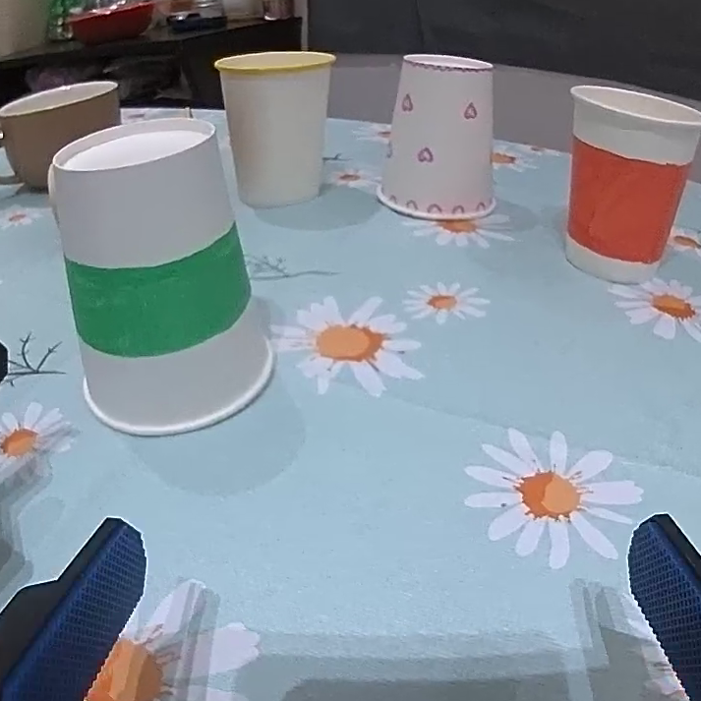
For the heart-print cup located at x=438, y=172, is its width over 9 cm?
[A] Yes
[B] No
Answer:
B
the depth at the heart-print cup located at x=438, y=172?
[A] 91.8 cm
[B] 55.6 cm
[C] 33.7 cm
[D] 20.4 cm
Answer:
C
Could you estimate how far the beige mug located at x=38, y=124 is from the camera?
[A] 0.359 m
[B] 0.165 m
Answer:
A
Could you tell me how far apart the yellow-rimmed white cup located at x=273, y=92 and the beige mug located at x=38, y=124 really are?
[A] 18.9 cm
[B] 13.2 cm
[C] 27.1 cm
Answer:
A
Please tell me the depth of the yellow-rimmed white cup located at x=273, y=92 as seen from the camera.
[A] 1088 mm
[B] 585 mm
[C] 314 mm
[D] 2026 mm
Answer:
C
